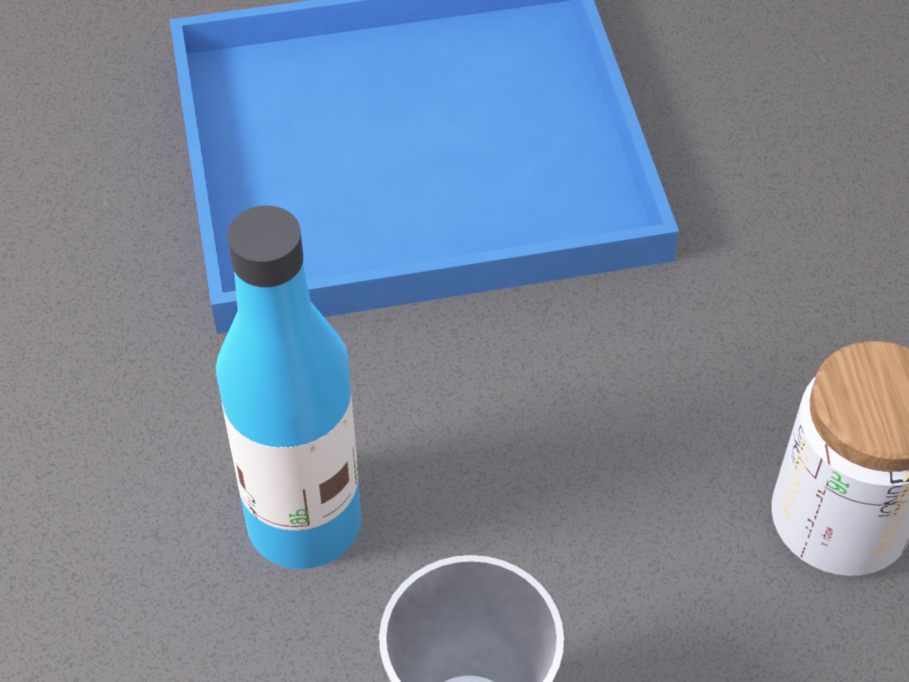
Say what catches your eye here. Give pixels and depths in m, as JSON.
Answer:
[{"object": "bottle", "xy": [287, 401], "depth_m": 0.729}, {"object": "jar", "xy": [849, 463], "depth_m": 0.769}]

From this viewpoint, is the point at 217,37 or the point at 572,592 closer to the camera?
the point at 572,592

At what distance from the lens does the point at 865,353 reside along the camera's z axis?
2.579 feet

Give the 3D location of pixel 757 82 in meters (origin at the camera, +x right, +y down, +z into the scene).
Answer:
(0.193, -0.164, 1.052)

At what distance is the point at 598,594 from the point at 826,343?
208 mm

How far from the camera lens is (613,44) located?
42.19 inches

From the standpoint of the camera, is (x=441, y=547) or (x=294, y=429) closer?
(x=294, y=429)

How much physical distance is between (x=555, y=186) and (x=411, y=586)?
341 millimetres

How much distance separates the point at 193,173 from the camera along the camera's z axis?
96.8 cm

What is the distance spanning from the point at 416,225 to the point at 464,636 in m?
0.286

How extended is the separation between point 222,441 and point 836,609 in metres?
0.332

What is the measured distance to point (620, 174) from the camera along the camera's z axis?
3.285 feet

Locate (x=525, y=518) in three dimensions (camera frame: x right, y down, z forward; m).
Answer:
(0.037, 0.093, 0.863)

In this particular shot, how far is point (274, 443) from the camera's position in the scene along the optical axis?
2.462 feet

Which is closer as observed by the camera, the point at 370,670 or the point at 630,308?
the point at 370,670

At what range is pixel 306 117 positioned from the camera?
1.028 meters

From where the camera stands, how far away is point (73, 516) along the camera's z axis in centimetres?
86.3

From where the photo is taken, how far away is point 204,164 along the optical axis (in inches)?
39.58
